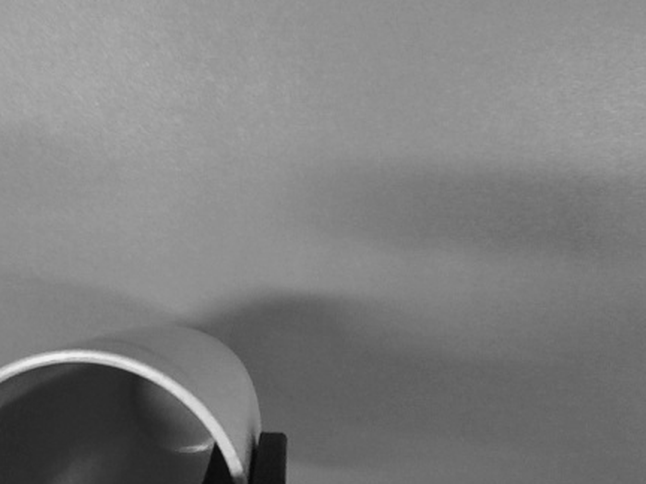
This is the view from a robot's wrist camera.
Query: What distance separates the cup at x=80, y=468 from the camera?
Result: Roughly 7.0 inches.
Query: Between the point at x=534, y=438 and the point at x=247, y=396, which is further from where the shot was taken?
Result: The point at x=534, y=438 is farther.
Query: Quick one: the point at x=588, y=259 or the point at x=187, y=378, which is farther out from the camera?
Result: I think the point at x=588, y=259.
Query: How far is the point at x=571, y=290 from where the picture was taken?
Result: About 9.7 inches.
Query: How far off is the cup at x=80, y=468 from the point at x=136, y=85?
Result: I'd say 5.7 inches.
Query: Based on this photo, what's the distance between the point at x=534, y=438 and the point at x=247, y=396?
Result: The distance is about 5.7 inches.
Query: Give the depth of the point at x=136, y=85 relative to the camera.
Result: About 9.0 inches.
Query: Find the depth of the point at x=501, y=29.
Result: 8.9 inches, roughly.
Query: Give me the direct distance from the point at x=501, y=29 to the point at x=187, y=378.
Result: The distance is about 6.9 inches.
